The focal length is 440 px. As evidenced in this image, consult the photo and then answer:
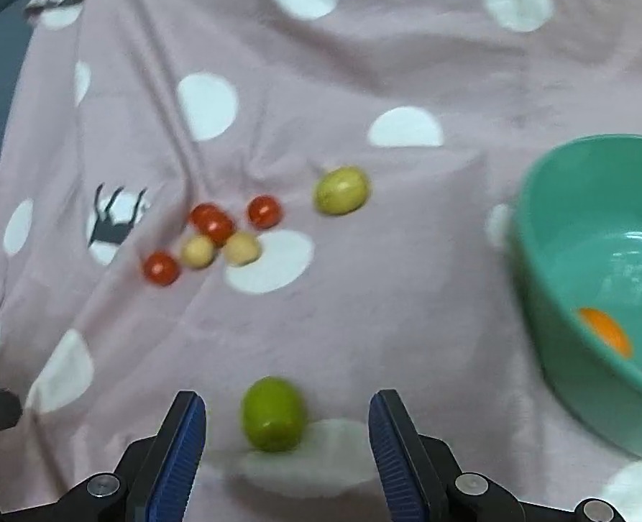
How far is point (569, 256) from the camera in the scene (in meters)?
0.258

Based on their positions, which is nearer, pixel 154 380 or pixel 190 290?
pixel 154 380

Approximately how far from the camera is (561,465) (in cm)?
17.4

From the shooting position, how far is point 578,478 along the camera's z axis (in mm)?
167

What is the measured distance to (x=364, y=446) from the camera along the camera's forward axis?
198 millimetres

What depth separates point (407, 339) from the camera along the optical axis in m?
0.251

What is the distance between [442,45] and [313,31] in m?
0.123

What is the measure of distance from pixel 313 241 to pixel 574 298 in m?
0.199

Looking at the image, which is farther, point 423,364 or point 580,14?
point 580,14

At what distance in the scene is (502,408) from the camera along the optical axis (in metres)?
0.176

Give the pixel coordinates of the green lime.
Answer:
(272, 414)

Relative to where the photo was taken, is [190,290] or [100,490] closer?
[100,490]

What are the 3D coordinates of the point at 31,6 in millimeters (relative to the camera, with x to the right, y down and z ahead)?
(-403, -376, 456)

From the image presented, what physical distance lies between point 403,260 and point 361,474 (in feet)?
0.546

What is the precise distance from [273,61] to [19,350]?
0.366 m

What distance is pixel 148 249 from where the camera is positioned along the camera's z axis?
1.153 feet

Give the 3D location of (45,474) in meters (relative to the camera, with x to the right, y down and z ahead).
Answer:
(-0.151, 0.116, 0.188)

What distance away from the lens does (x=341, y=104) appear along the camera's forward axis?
0.421 meters
